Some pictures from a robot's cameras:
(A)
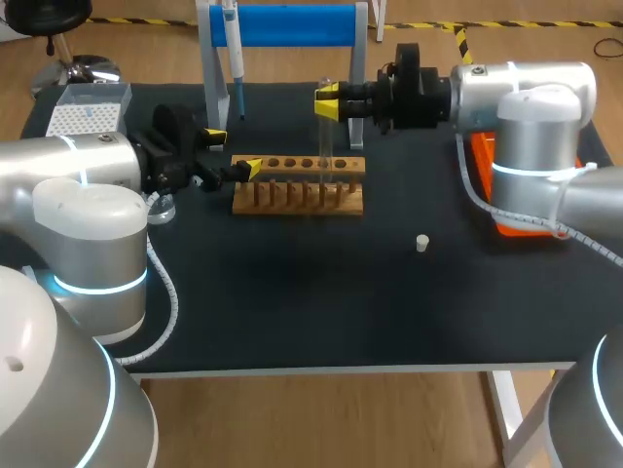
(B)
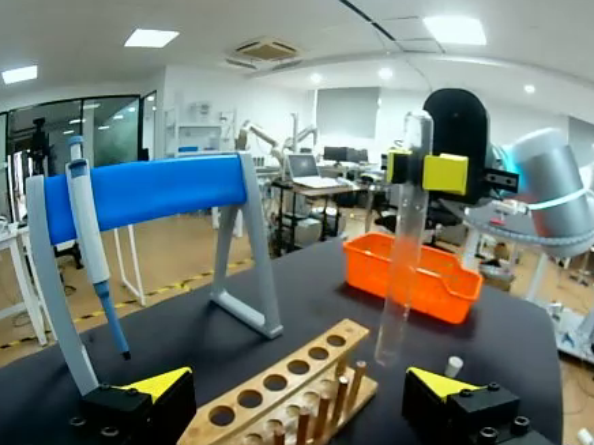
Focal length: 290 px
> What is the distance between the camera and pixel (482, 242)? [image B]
approx. 10.9 feet
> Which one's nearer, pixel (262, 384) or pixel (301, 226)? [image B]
pixel (262, 384)
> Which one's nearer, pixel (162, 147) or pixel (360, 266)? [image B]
pixel (360, 266)
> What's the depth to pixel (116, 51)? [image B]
approx. 9.7 feet
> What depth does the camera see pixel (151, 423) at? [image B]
approx. 0.2 feet
